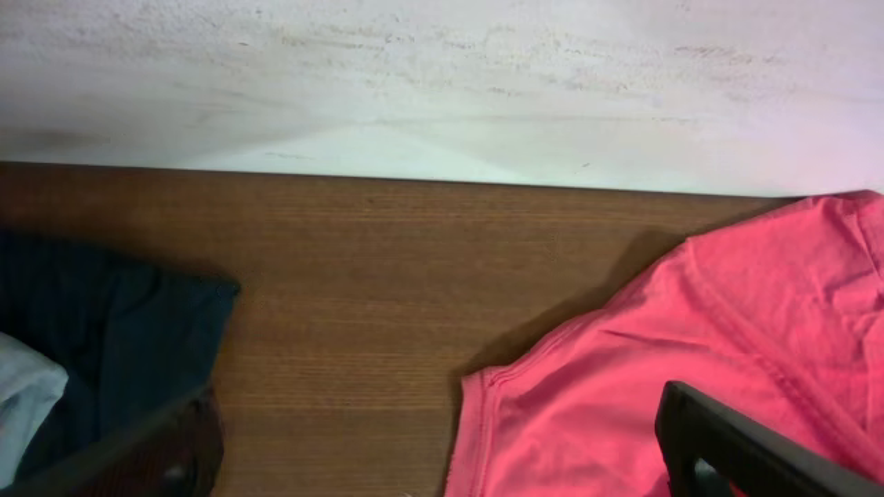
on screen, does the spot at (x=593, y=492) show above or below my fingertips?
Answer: below
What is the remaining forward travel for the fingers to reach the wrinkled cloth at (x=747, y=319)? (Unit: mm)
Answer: roughly 191mm
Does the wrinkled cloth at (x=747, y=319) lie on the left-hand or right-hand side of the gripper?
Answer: right
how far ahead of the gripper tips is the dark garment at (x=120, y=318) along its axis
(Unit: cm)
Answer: roughly 10.9cm
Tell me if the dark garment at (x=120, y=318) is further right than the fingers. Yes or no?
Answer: no
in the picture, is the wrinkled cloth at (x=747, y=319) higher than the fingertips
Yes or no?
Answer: yes
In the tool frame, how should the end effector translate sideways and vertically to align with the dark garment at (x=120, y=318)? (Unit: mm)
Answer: left 157mm, then down 54mm
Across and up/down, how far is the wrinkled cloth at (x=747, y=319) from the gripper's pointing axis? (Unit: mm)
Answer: right 216mm, then down 111mm
